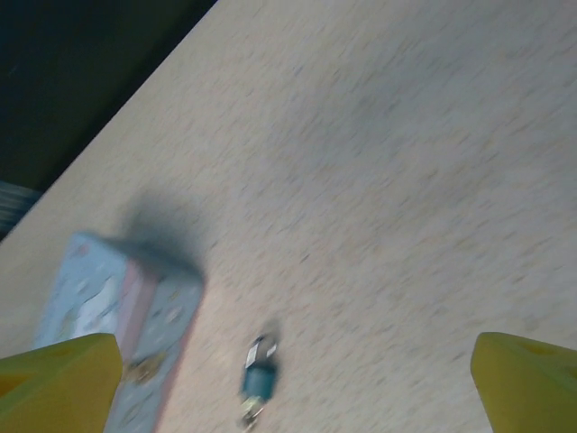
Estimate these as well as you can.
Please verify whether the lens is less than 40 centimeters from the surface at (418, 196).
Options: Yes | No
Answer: Yes
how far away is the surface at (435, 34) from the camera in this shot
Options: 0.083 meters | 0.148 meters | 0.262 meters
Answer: 0.262 meters
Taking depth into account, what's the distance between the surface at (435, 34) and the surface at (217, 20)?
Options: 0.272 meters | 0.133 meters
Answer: 0.272 meters
